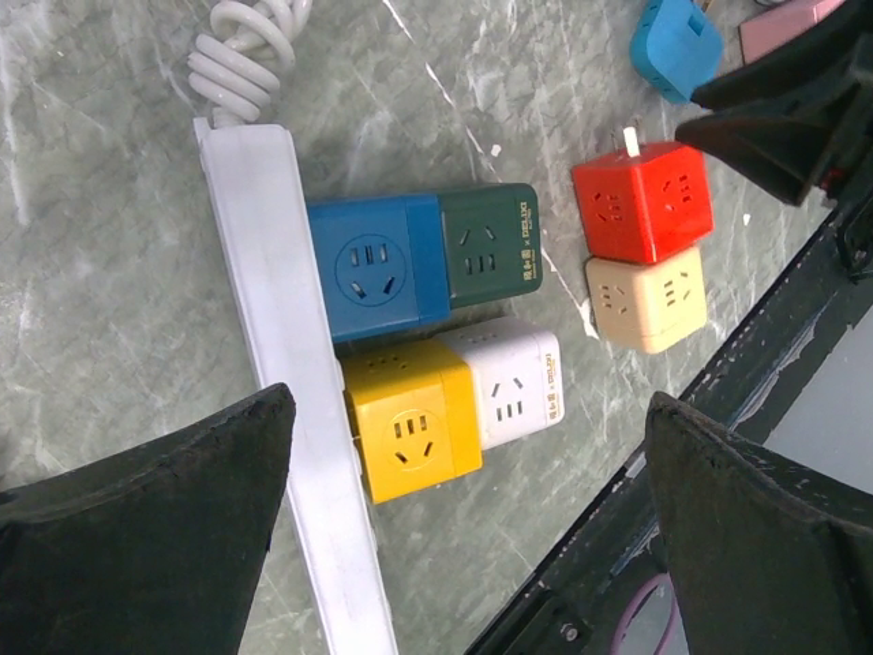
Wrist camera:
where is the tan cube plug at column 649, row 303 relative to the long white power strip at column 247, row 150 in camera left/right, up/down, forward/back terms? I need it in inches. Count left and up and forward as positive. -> (-7.2, -1.8, 6.3)
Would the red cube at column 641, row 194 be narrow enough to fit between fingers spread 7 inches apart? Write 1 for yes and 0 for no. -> 1
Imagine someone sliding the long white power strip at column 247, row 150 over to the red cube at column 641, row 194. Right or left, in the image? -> right
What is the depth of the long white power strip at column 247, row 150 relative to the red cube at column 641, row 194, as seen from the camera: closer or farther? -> closer
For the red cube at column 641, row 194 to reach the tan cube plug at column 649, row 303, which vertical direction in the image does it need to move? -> down
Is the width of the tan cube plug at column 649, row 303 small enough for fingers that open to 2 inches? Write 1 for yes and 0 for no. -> 0
